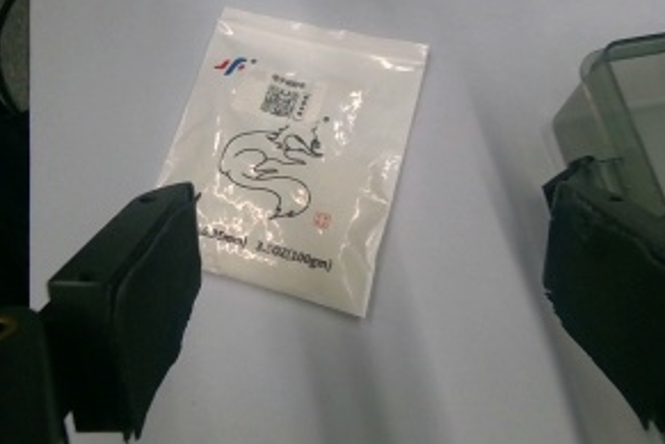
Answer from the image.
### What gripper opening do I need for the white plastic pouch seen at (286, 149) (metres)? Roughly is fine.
0.08 metres.

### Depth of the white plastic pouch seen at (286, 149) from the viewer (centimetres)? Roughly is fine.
17 centimetres.

